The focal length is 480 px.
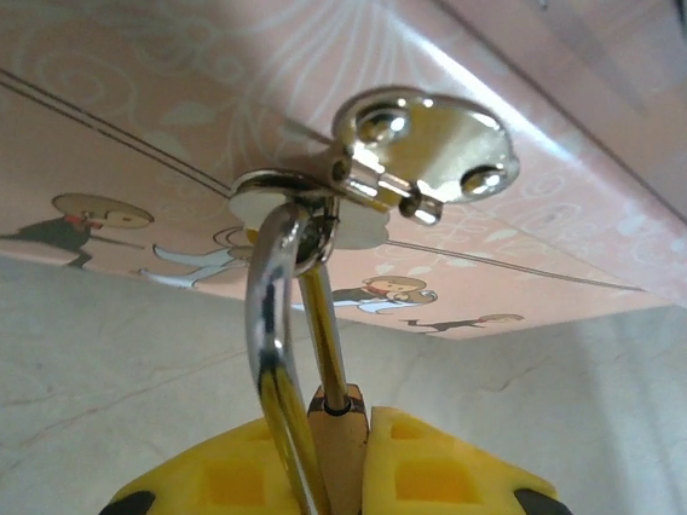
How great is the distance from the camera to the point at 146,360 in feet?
0.374

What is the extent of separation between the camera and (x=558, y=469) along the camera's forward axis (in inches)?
9.38

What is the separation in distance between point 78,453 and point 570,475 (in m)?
0.237

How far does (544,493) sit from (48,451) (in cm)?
9.6

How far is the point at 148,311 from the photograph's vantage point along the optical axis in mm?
116

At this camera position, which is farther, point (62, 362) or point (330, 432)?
point (62, 362)

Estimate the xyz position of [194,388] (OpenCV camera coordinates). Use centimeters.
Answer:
(-3.9, 3.4, 12.1)

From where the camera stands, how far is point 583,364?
0.917ft

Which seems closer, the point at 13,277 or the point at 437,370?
the point at 13,277

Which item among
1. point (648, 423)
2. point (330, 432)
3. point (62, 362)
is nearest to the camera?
point (330, 432)

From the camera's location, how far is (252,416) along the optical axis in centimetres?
13.1

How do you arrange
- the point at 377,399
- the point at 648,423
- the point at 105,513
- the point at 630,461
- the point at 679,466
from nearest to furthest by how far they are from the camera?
1. the point at 105,513
2. the point at 377,399
3. the point at 630,461
4. the point at 648,423
5. the point at 679,466

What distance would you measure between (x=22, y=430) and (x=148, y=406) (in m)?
0.026

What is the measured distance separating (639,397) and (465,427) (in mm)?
207

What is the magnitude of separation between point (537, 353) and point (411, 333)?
3.89 inches

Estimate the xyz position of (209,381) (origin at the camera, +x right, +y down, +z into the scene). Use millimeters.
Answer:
(-35, 33, 124)

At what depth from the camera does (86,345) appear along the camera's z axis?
0.346 feet

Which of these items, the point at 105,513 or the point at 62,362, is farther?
the point at 62,362

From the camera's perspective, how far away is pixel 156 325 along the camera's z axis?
117 millimetres

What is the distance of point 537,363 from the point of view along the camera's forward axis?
243 millimetres

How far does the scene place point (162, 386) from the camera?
0.116 meters

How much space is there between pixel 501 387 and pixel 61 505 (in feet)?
0.583

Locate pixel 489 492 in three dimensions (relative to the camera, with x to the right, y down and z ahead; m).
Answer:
(0.020, 0.032, 0.064)
